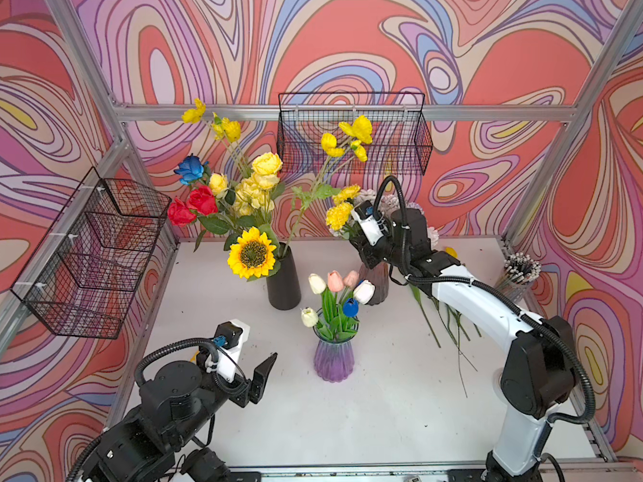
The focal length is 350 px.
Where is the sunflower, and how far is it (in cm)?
(251, 257), 66.7 cm
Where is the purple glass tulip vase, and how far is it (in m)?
(333, 363), 0.965 m
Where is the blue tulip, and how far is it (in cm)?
(352, 306), 67.8 cm
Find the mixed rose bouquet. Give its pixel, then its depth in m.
(213, 205), 0.695 m
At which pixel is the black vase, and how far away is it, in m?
(281, 294), 1.032 m
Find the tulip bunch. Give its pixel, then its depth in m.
(340, 296), 0.779 m
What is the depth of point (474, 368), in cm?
92.8
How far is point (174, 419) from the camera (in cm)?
45.8
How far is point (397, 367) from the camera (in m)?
0.926
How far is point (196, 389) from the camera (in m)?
0.447
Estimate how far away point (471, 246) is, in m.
1.222
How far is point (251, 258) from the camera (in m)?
0.666
